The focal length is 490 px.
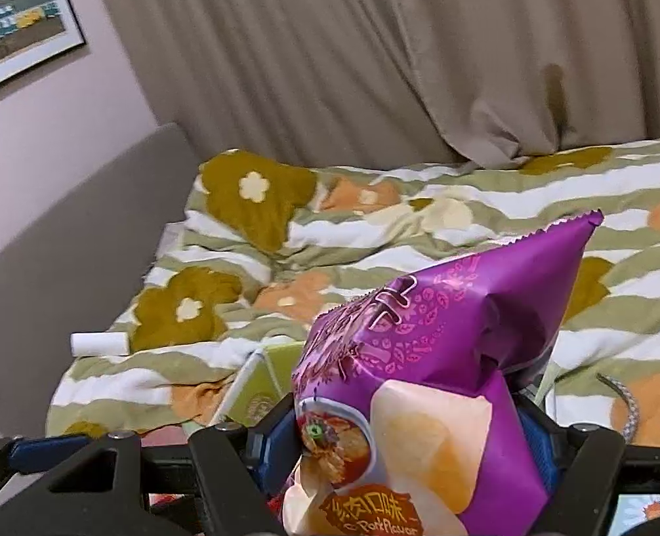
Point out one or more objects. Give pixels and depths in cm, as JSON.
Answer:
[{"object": "purple bag", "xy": [430, 384], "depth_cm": 10.6}]

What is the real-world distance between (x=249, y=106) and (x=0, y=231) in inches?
34.38

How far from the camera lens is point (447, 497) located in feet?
0.323

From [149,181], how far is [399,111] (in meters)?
0.803

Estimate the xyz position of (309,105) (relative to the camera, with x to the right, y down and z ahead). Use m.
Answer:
(-0.073, -0.513, 1.497)

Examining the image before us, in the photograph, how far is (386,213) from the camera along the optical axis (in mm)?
1139

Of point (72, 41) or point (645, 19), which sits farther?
point (72, 41)

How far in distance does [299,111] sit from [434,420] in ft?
4.980

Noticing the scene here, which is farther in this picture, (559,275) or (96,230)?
(96,230)

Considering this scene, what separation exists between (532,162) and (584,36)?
14.83 inches

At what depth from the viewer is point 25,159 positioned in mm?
1182

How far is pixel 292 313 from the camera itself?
1.036 metres

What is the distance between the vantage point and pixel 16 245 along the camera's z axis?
1073 mm

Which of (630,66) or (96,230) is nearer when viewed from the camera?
(630,66)

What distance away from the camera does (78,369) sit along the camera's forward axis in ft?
3.134

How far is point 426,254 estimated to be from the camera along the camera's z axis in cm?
101.3

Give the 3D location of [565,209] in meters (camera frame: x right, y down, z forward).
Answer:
(0.498, -0.131, 0.953)

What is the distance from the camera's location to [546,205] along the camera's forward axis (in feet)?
3.262
